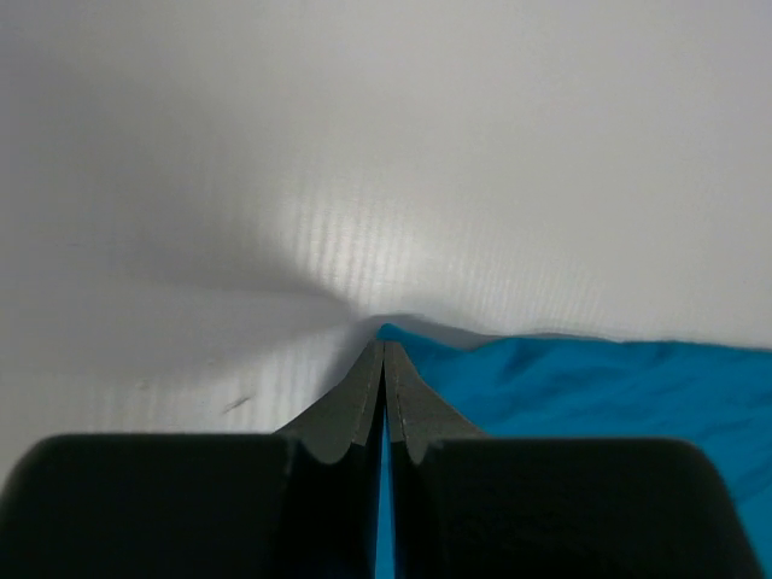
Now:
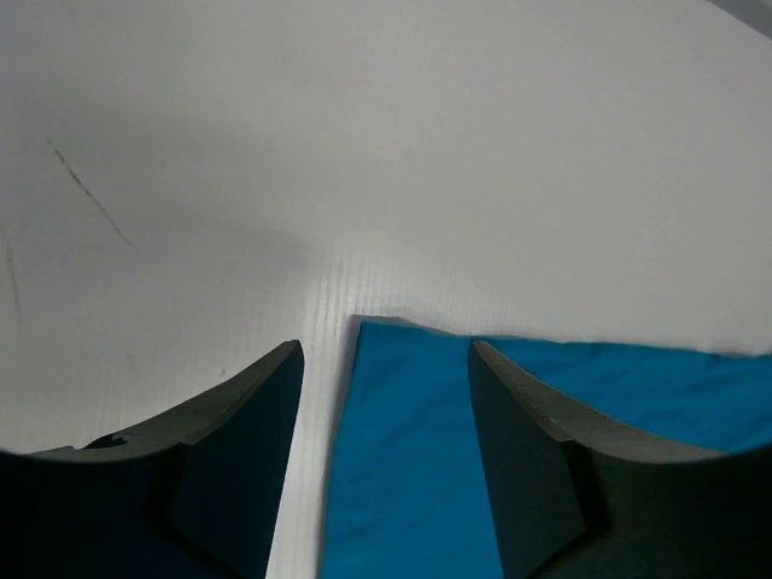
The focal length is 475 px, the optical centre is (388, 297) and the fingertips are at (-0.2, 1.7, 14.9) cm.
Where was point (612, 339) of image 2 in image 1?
[680, 337]
